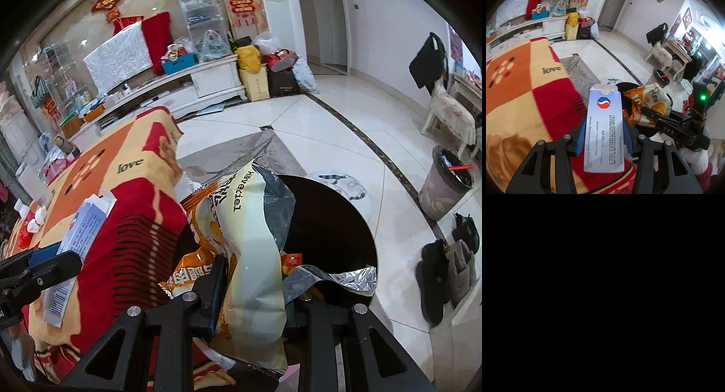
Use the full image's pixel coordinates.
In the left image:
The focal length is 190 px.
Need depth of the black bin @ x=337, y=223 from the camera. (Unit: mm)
197 mm
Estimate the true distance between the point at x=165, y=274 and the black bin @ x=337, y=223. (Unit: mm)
221 mm
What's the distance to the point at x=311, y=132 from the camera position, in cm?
106.5 cm
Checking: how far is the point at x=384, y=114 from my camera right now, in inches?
44.5 in
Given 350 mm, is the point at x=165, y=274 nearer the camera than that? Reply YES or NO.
YES
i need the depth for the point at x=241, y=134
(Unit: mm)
1173 mm
